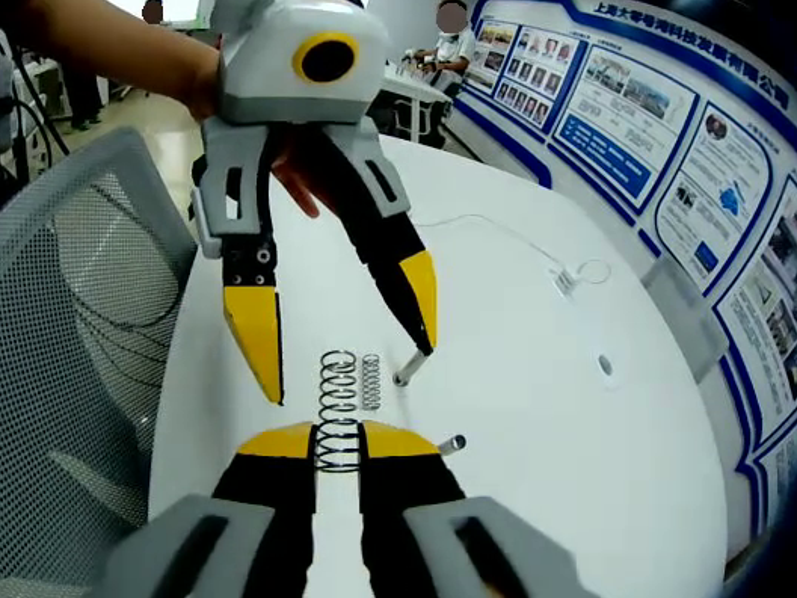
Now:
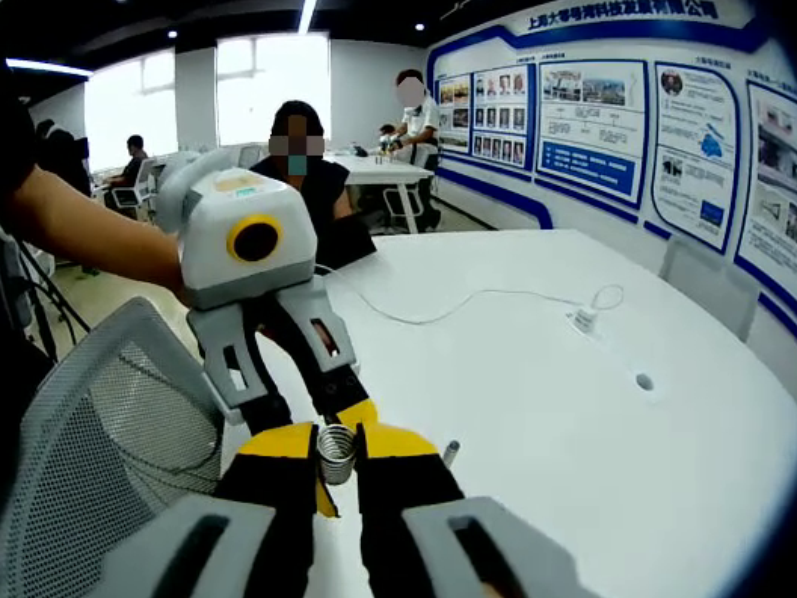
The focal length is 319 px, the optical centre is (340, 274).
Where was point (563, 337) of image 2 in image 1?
[542, 289]
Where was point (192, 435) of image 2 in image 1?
[152, 288]
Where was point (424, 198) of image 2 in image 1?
[434, 121]
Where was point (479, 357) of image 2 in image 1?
[460, 274]
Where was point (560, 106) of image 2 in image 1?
[598, 90]
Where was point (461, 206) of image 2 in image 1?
[466, 140]
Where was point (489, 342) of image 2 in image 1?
[473, 264]
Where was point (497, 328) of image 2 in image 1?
[482, 255]
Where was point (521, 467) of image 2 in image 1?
[480, 397]
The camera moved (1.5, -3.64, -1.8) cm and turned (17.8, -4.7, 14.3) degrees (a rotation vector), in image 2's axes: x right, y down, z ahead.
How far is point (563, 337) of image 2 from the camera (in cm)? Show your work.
Same point in image 1: (542, 289)
Lens distortion: too large to triangulate
Depth by eye ≈ 43.6 cm
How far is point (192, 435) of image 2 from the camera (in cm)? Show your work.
Same point in image 1: (152, 288)
Lens distortion: too large to triangulate
Depth by eye ≈ 29.7 cm
